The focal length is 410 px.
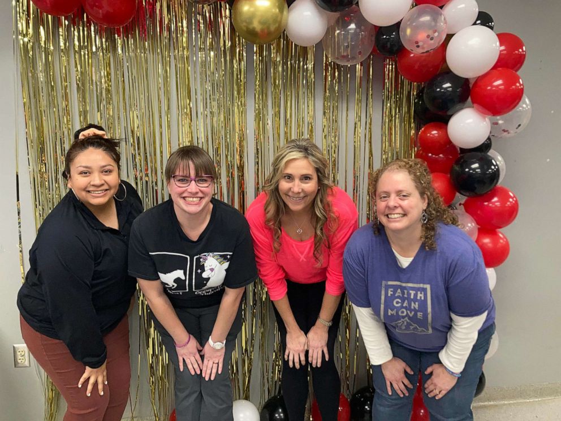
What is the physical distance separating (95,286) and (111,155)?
472 mm

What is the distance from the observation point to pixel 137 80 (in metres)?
1.86

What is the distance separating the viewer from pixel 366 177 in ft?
6.78

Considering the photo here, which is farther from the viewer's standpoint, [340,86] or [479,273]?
[340,86]

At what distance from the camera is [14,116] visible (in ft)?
5.98

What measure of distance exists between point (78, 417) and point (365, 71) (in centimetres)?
189

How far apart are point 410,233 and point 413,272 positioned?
5.2 inches

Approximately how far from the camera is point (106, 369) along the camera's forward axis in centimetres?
161

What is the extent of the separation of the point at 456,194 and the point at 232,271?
1.09 meters

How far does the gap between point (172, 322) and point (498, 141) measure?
1770 mm

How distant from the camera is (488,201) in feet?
5.75

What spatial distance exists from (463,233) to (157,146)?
134 centimetres

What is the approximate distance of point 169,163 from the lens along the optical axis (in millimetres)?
1443

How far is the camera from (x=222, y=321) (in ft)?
5.26

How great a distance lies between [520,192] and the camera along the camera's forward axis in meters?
2.14

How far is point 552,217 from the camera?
2.18m

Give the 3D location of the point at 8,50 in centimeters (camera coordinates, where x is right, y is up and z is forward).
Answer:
(-117, 69, 178)

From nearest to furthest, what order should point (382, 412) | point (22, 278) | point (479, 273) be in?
point (479, 273)
point (382, 412)
point (22, 278)

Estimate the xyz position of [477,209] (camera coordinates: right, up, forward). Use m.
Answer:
(0.84, 0.00, 1.78)

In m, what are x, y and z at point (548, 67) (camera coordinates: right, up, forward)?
(1.32, 0.71, 2.04)

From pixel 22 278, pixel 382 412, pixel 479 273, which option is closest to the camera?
pixel 479 273

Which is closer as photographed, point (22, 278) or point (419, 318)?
point (419, 318)

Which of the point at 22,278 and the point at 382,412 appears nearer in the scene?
the point at 382,412
